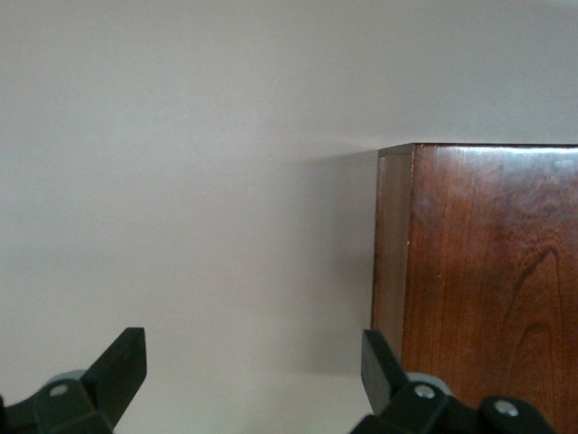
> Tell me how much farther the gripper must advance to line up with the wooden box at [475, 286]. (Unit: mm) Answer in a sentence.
The approach depth from the fingertips to the wooden box at [475, 286] is about 255 millimetres.
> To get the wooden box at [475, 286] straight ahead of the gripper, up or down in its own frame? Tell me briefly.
It's down in the gripper's frame.
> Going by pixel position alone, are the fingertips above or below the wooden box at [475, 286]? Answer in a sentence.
The fingertips appear below the wooden box at [475, 286] in the photo.
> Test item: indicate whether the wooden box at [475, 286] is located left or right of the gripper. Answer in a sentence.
To center on the wooden box at [475, 286], the arm must translate right.
